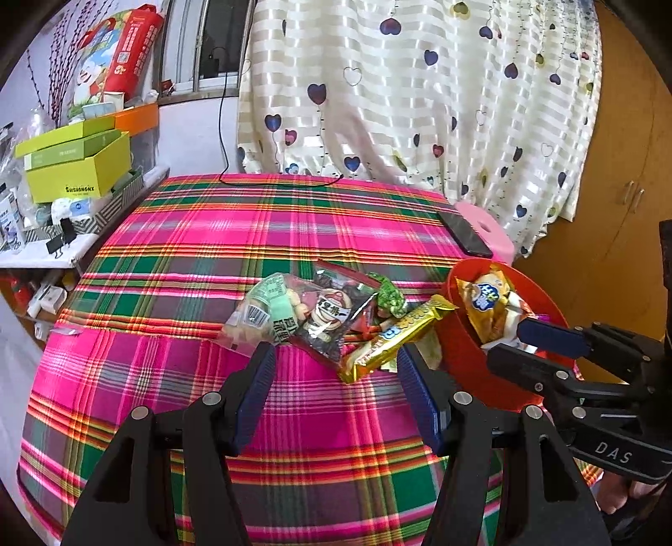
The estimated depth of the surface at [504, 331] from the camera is 22 cm.
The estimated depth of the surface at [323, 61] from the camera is 48 cm.
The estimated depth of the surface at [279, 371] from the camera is 23 cm.
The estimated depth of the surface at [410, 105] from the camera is 57 cm.
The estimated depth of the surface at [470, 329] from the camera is 28 cm.
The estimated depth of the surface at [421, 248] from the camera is 43 cm.
